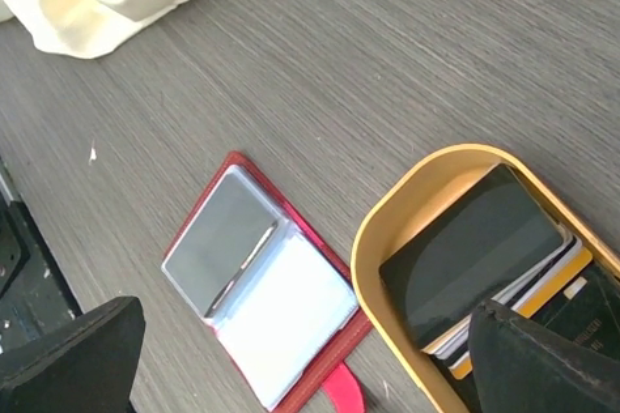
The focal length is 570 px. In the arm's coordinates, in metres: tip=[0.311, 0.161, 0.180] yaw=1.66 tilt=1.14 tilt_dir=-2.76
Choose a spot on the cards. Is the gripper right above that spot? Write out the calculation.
Cards: pixel (472, 255)
Spot straight below the gripper: (484, 326)
Offset right in the picture ≈ 0.005 m, after correcting for the viewing angle (in raw pixels, the point is left of the landing spot)
Offset up in the picture ≈ 0.032 m
Picture right, in the arm's axes = (cos(yaw), sin(yaw)) = (cos(1.66), sin(1.66)) = (-0.089, 0.996)
Picture up, in the arm's axes = (-sin(yaw), cos(yaw)) = (-0.996, -0.089)
Move = offset right × picture right + offset up × picture up = 0.005 × (-0.089, 0.996) + 0.032 × (-0.996, -0.089) = (-0.032, 0.002) m
Goal = tip + move = (0.311, 0.161) + (-0.032, 0.002) = (0.279, 0.163) m
Distance to move = √((-0.032)² + 0.002²) = 0.032 m
Lined up (within 0.02 m)? 0.032 ≥ 0.02, so no
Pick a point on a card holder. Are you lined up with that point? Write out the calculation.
Card holder: pixel (262, 288)
Spot straight below the gripper: (484, 326)
Offset right in the picture ≈ -0.138 m
Offset up in the picture ≈ 0.027 m
Picture right, in the arm's axes = (cos(yaw), sin(yaw)) = (cos(1.66), sin(1.66)) = (-0.089, 0.996)
Picture up, in the arm's axes = (-sin(yaw), cos(yaw)) = (-0.996, -0.089)
Move = offset right × picture right + offset up × picture up = -0.138 × (-0.089, 0.996) + 0.027 × (-0.996, -0.089) = (-0.015, -0.140) m
Goal = tip + move = (0.311, 0.161) + (-0.015, -0.140) = (0.296, 0.021) m
Distance to move = √((-0.015)² + (-0.140)²) = 0.141 m
Lined up (within 0.02 m)? 0.141 ≥ 0.02, so no
